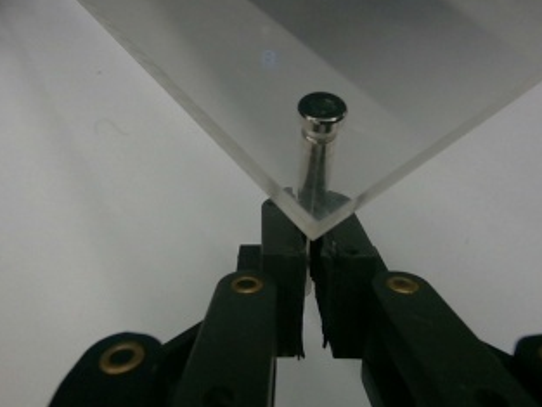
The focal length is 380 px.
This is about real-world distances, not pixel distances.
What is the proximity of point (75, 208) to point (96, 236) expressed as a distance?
0.051ft

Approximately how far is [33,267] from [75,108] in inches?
2.90

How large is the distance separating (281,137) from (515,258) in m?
0.10

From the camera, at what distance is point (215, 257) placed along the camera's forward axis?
14.1 centimetres

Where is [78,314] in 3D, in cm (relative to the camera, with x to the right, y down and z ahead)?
(-6.7, 3.9, 13.0)

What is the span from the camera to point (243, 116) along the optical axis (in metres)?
0.15

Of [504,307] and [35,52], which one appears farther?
[35,52]

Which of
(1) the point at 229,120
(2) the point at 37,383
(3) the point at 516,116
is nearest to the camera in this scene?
(2) the point at 37,383

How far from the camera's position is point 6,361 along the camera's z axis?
0.404 ft

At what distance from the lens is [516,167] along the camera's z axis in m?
0.16

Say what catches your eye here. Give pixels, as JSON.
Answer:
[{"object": "small metal standoff pin", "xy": [321, 142]}]

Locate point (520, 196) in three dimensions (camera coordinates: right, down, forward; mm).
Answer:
(105, -3, 157)

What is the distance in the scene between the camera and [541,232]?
5.91 inches

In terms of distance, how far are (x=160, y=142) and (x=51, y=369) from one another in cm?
9.3

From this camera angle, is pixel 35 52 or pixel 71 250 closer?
pixel 71 250

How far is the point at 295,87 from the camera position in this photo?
0.514 ft

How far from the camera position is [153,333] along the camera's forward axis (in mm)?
129

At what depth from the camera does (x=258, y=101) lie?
154 mm
